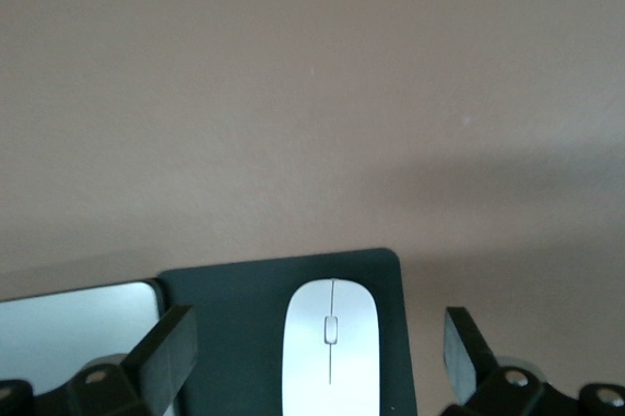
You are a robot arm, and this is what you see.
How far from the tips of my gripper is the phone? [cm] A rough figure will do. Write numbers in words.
twenty-one centimetres
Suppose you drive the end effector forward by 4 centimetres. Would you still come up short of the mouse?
yes
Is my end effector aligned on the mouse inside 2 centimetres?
no
